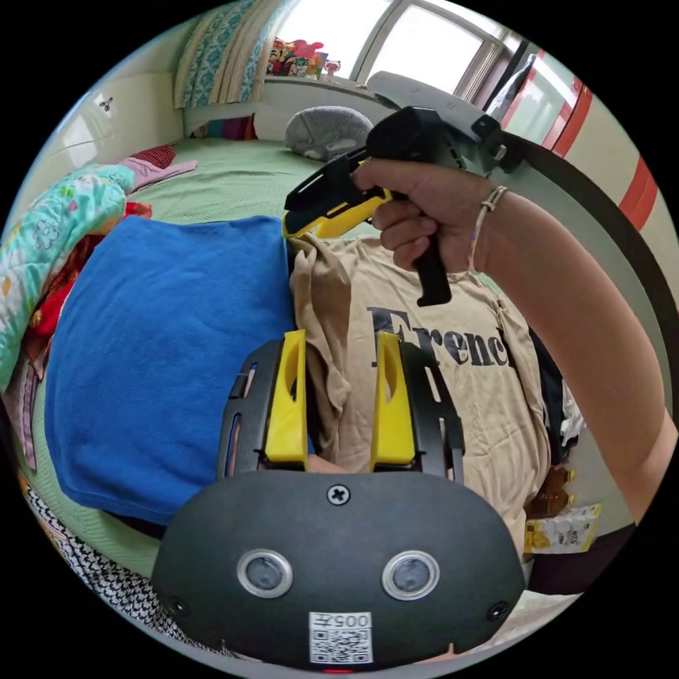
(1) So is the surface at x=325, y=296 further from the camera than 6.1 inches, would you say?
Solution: yes
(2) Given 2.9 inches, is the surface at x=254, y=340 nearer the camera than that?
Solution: no
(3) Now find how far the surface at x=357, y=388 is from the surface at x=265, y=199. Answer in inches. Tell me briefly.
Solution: Close to 18.0 inches.
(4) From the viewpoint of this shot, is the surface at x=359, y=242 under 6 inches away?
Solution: no
